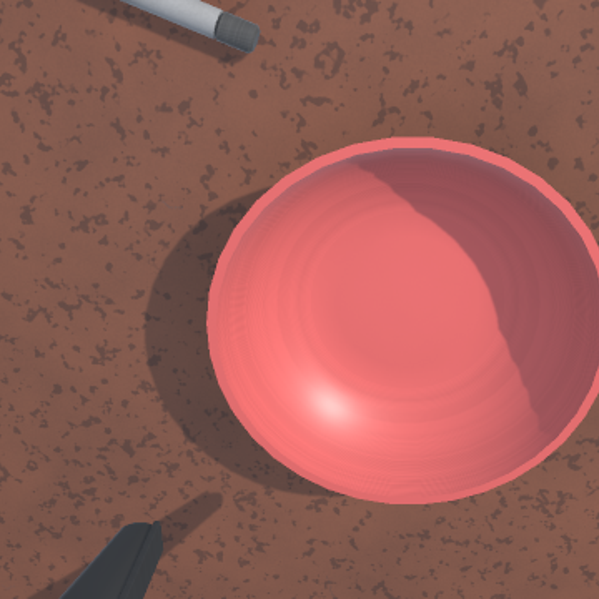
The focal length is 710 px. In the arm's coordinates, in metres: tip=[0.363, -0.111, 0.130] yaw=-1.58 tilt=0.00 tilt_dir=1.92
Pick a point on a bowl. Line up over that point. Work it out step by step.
Bowl: pixel (411, 320)
Where the gripper would land: (412, 285)
Gap right in the picture ≈ 0.000 m
Gap up in the picture ≈ -0.013 m
Picture right, in the arm's axes = (cos(yaw), sin(yaw)) = (cos(-1.58), sin(-1.58)) = (-0.009, -1.000)
Picture up, in the arm's axes = (-sin(yaw), cos(yaw)) = (1.000, -0.009)
Move = gap right × picture right + gap up × picture up = 0.000 × (-0.009, -1.000) + (-0.013) × (1.000, -0.009) = (-0.013, 0.000) m
Target = tip + move = (0.363, -0.111) + (-0.013, 0.000) = (0.350, -0.111) m
Length of the move = √((-0.013)² + 0.000²) = 0.013 m
Lined up before the move (within 0.02 m)? 0.013 < 0.02, so yes
